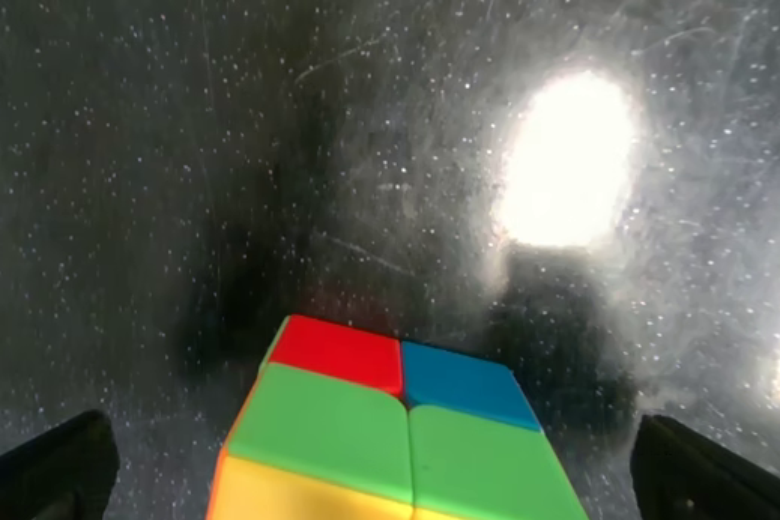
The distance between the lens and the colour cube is 3 in.
